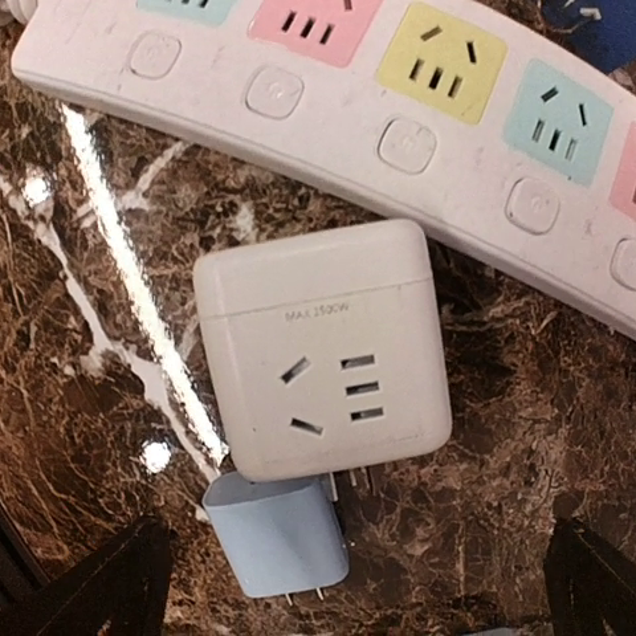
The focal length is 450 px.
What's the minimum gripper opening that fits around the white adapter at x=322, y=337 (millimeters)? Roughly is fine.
54 millimetres

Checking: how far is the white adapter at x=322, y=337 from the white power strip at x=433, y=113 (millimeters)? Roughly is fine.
74 millimetres

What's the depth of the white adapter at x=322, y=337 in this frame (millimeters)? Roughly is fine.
100 millimetres

